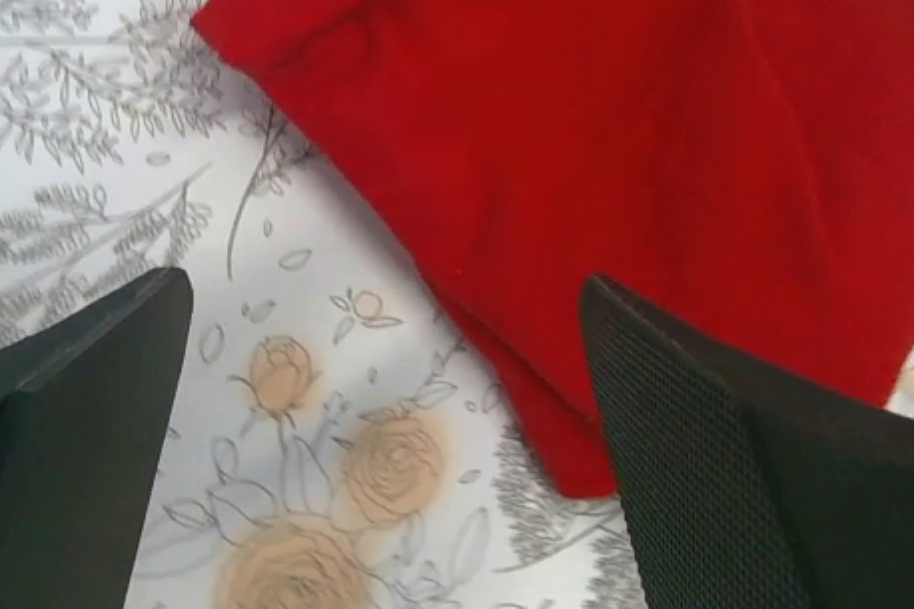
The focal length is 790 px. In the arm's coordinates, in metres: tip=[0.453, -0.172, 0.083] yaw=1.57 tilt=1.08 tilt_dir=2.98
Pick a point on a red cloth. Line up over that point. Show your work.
Red cloth: pixel (643, 24)
Spot straight below the gripper: (311, 301)
Offset right in the image: about 0.088 m
Offset up in the image: about 0.078 m
Image right, in the arm's axes = (cos(yaw), sin(yaw)) = (cos(1.57), sin(1.57)) = (0.001, 1.000)
Image up, in the arm's axes = (-sin(yaw), cos(yaw)) = (-1.000, 0.001)
Move = offset right * image right + offset up * image up = 0.088 * (0.001, 1.000) + 0.078 * (-1.000, 0.001) = (-0.078, 0.088) m
Goal = tip + move = (0.453, -0.172) + (-0.078, 0.088) = (0.375, -0.084) m
Distance to move = sqrt((-0.078)^2 + 0.088^2) = 0.118 m
Lined up before moving (within 0.02 m)? 0.118 >= 0.02, so no
